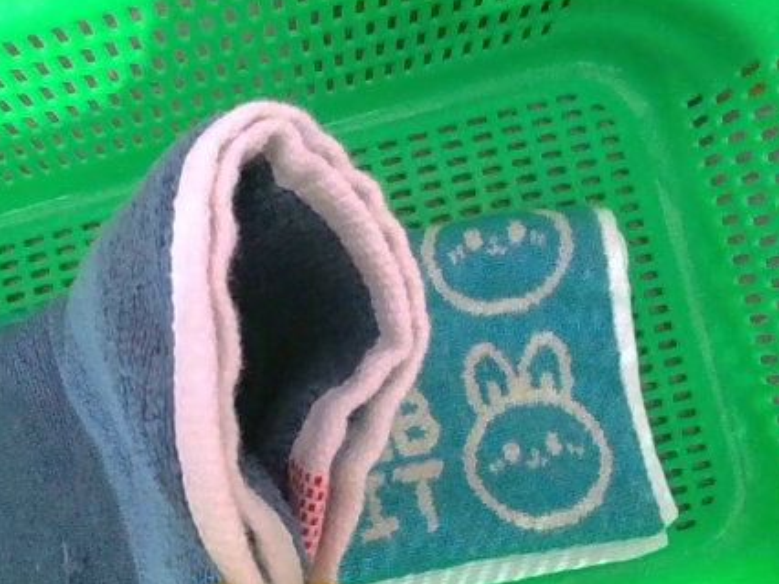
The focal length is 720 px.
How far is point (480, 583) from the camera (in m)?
0.256
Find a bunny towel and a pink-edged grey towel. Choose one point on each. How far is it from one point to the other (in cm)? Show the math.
Bunny towel: at (525, 414), depth ~ 24.6 cm
Pink-edged grey towel: at (225, 339), depth ~ 8.3 cm
Difference across the image ~ 9.3 cm
Depth difference = 24.6 - 8.3 = 16.3 cm
Straight-line distance = sqrt(difference across the image**2 + depth difference**2) = sqrt(9.3**2 + 16.3**2) = 18.8 cm
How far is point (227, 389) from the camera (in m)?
0.080
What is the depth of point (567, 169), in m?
0.263
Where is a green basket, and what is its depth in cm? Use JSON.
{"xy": [244, 28], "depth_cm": 21.1}
